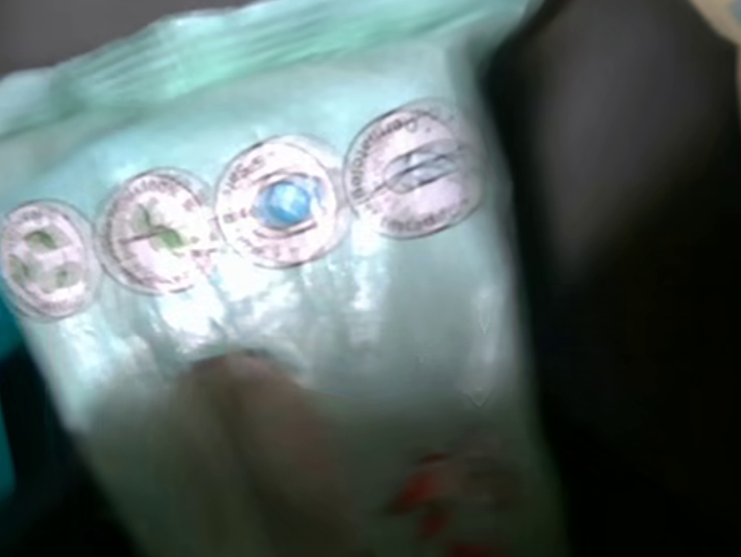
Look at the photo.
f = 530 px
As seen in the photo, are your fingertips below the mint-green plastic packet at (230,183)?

Yes.

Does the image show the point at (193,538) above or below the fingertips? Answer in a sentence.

The point at (193,538) appears below the fingertips in the image.

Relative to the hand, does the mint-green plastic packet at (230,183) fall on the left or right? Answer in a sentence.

The mint-green plastic packet at (230,183) is positioned to the gripper's left.

